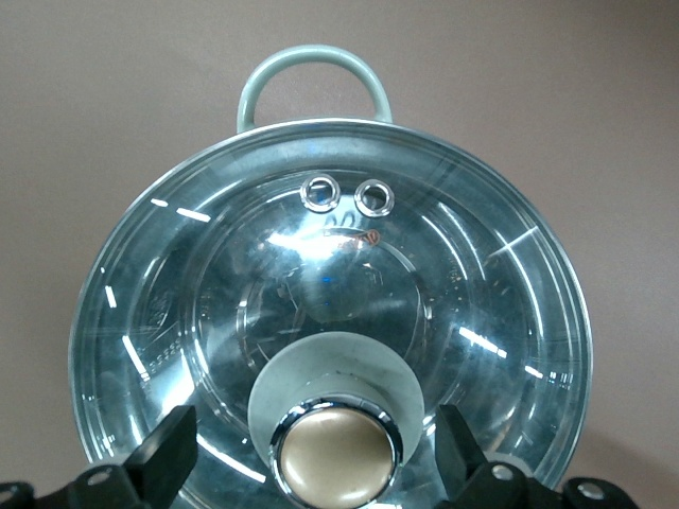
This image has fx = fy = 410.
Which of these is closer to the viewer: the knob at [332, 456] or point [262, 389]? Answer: the knob at [332, 456]
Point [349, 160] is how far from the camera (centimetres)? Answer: 18 centimetres
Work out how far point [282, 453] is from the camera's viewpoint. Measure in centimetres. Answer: 13 centimetres
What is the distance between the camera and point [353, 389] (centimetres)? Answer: 14 centimetres
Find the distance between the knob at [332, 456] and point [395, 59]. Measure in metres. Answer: 0.27 metres
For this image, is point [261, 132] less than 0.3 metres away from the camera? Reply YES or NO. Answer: YES
